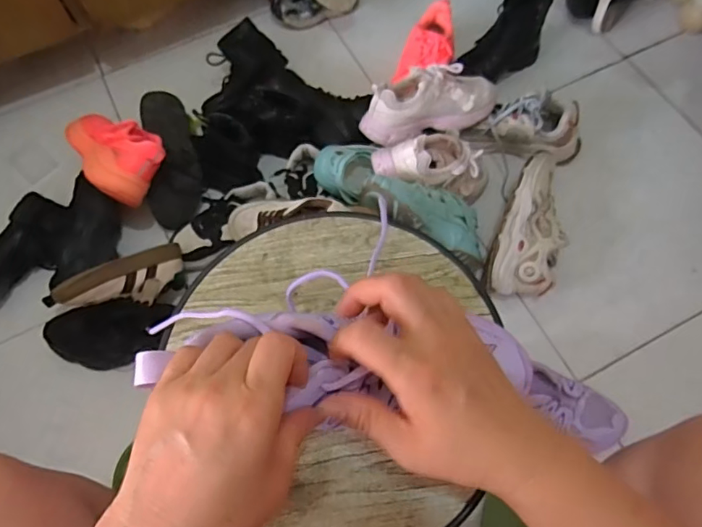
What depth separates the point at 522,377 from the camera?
343mm

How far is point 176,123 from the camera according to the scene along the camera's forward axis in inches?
34.97

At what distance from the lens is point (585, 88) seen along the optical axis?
1.00 metres

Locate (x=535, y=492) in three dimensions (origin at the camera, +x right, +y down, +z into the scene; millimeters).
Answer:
(96, 120, 266)

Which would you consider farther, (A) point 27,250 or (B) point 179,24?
(B) point 179,24

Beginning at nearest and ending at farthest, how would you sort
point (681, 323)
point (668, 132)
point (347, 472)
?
point (347, 472) → point (681, 323) → point (668, 132)

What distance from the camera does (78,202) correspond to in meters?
0.84

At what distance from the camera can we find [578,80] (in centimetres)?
101.5

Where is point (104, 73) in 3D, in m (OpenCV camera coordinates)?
(-0.516, -0.398, 1.064)

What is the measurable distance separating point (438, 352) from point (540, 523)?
0.10m

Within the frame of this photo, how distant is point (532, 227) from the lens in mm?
800

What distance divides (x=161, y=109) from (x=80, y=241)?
264 millimetres

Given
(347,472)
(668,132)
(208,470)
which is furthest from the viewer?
(668,132)

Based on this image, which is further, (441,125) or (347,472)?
(441,125)

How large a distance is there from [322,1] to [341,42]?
0.275 ft

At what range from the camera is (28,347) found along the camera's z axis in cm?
81.6

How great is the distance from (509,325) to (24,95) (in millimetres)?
1044

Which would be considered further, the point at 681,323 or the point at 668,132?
the point at 668,132

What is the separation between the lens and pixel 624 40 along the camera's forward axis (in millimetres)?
1039

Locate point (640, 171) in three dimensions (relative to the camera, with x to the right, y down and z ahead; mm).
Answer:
(523, -167, 919)

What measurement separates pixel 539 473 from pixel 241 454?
15.4 centimetres

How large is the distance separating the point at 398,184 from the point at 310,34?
1.712 feet

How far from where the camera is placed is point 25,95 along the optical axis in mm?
1035
